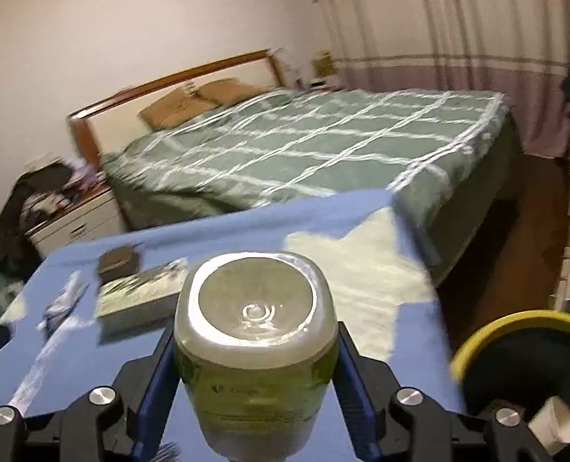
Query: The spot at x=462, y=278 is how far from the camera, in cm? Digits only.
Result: 141.3
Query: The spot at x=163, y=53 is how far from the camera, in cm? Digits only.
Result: 234.3
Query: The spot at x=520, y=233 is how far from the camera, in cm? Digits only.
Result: 157.0
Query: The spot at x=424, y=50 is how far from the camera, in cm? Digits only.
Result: 253.6
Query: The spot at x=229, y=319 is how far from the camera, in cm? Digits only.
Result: 9.7
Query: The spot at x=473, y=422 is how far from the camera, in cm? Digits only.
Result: 6.9
